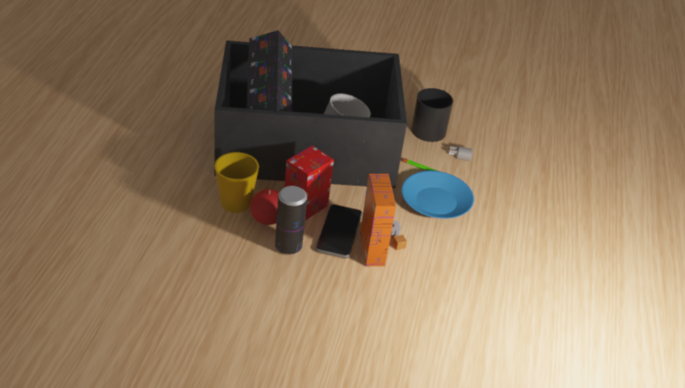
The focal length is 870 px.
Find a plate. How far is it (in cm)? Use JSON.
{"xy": [438, 194], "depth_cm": 183.8}
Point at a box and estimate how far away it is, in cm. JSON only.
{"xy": [377, 220], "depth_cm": 158.4}
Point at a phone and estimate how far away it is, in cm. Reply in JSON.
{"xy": [339, 231], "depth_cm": 171.6}
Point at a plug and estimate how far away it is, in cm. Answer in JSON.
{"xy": [462, 153], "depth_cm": 192.5}
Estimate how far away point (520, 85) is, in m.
2.199
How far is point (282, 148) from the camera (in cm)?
177.1
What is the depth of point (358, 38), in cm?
229.4
